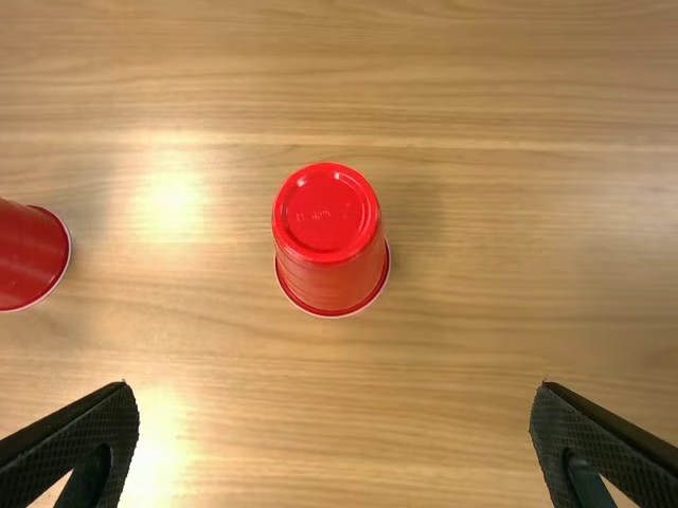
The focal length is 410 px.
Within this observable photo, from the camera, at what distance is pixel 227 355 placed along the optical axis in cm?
33.0

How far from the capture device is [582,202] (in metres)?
0.352

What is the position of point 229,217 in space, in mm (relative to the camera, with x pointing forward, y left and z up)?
(360, 90, 34)

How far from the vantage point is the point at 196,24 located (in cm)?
41.4

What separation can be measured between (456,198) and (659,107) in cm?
21.1

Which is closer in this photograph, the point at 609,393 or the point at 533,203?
the point at 609,393

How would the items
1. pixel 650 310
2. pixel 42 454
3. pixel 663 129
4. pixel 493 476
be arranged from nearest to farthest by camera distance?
pixel 42 454 < pixel 493 476 < pixel 650 310 < pixel 663 129

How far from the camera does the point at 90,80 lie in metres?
0.401

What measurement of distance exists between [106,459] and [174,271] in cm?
28.0

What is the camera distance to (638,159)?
0.361 m

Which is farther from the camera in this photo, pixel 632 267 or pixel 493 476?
pixel 632 267

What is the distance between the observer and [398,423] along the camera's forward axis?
1.024 feet

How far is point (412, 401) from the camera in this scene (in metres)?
0.316

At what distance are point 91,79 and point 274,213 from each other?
300 millimetres

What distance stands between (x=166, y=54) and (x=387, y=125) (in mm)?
232

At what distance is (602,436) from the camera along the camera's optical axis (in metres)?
0.069

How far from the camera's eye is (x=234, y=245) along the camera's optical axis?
13.90 inches

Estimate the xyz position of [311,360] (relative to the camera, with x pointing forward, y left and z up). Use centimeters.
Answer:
(32.7, 1.6, -8.3)

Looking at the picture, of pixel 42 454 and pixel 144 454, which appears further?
pixel 144 454

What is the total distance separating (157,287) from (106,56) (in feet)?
0.813

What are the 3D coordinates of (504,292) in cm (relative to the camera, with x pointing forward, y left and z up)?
(33.5, -14.1, -3.0)

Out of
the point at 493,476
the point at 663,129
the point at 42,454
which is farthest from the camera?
the point at 663,129

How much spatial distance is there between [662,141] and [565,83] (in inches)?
3.91
